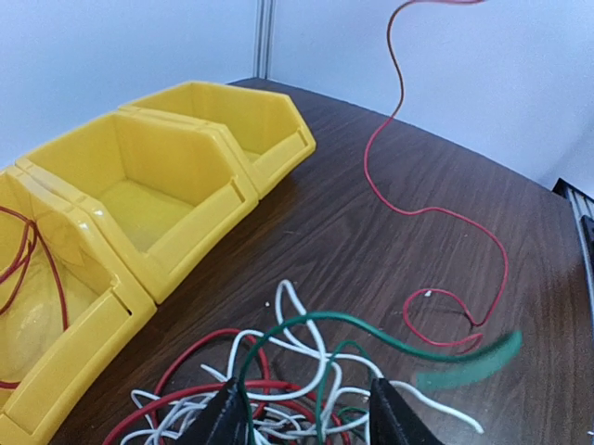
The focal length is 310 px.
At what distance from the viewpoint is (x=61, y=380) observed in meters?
0.110

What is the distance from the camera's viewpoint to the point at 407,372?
17.8cm

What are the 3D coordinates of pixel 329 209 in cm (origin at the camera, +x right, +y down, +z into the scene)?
(2.3, -2.2, 29.8)

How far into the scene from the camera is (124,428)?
12.9 cm

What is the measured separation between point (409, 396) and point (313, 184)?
22.9 centimetres

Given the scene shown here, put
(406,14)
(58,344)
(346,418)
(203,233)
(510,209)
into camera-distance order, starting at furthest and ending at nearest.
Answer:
(406,14)
(510,209)
(203,233)
(346,418)
(58,344)

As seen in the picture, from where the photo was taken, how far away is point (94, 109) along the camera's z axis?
0.416m

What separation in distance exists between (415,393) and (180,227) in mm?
181

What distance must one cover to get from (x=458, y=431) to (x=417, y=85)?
1.861ft

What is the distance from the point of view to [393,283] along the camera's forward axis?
235mm

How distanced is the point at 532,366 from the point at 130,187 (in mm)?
397

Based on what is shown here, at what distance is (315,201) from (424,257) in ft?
0.385

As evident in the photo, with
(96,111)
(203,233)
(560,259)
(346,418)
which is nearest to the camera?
(346,418)

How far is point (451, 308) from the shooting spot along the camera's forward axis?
21.9 centimetres

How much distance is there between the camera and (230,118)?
1.139ft

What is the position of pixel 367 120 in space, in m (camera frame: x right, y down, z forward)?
(0.106, -0.189, 0.502)

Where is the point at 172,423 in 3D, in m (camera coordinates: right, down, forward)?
(-0.072, 0.104, 0.138)

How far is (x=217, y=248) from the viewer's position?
243 millimetres

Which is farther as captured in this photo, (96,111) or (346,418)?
(96,111)

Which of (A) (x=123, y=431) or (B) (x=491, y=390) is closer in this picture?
(A) (x=123, y=431)

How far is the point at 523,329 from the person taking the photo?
20.6 centimetres

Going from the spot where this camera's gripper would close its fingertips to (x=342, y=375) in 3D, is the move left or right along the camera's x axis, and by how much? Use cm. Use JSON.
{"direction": "right", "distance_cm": 2.1}

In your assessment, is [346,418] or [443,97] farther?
[443,97]

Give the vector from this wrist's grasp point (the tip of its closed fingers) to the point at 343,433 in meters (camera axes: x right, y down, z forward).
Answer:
(0.020, 0.056, 0.052)

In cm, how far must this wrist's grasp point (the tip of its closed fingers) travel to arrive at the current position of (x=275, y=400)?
7.3

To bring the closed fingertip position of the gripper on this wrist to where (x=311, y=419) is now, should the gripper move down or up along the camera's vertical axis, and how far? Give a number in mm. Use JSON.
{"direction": "down", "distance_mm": 48}

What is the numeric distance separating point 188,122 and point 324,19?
498 millimetres
